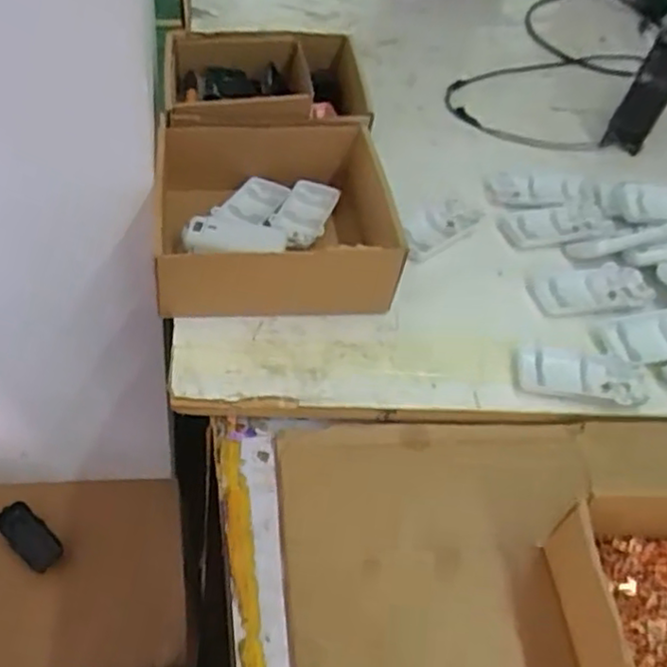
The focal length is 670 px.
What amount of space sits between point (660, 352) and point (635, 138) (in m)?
0.300

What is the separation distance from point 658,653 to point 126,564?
0.598 metres

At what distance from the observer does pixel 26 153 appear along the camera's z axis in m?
0.566

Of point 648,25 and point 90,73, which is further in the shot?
point 648,25

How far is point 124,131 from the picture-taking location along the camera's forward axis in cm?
55.5

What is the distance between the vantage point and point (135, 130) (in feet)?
1.826

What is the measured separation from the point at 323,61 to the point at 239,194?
199mm

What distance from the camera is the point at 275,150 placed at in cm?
67.1

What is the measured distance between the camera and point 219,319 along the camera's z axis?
0.574 meters

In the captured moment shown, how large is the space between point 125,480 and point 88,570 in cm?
13.2

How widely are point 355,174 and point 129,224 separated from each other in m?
0.216

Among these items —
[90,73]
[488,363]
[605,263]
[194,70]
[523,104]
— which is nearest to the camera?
[90,73]

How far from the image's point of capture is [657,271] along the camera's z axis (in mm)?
682

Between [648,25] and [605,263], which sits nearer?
[605,263]

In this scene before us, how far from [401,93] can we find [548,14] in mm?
310

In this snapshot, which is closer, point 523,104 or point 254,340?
point 254,340

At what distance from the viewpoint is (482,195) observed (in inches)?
29.40

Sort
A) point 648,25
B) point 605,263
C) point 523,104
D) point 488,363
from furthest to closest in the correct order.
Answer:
point 648,25
point 523,104
point 605,263
point 488,363

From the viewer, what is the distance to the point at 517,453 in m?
0.546

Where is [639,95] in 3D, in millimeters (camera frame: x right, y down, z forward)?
(288, -228, 818)

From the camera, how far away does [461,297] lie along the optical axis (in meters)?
0.645

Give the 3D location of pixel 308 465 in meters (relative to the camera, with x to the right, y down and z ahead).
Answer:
(-0.024, 0.102, 0.507)

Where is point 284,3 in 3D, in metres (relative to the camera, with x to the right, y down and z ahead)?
(-0.087, -0.434, 0.993)
